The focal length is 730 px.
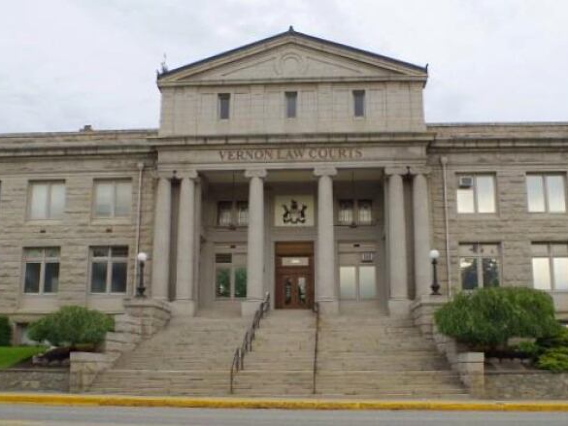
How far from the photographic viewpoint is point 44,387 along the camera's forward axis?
21080 millimetres

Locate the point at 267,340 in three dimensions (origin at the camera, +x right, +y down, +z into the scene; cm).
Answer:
(-58, 446, 2548)

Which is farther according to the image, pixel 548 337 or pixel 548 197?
pixel 548 197

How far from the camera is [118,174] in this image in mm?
33714

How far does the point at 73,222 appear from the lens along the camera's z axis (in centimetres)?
3355

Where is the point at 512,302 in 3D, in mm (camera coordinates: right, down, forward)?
(6758, 2646, 21424)

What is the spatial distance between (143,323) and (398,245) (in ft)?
36.1

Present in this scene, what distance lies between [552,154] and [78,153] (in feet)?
71.3

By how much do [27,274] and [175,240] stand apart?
7.33 metres

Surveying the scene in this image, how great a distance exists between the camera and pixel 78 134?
34551 mm

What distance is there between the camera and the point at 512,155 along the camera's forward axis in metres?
32.6

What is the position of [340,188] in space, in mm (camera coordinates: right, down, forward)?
(2679, -1155, 34503)

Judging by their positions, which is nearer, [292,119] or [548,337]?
[548,337]

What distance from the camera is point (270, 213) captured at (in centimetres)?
3463

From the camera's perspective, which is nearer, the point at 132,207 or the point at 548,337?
the point at 548,337

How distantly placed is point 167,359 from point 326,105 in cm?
1416

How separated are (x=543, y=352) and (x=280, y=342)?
28.5 ft

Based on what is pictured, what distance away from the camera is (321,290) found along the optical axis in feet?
98.6

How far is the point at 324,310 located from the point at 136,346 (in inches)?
318

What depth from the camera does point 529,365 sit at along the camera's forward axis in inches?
846

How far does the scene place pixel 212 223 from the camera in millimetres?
34791
